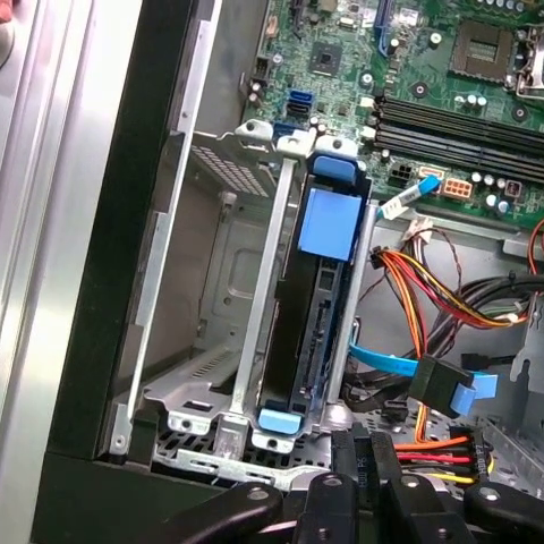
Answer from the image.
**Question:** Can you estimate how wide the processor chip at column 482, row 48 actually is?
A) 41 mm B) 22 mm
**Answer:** A)

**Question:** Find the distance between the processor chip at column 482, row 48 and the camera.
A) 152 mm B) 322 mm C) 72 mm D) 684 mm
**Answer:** B)

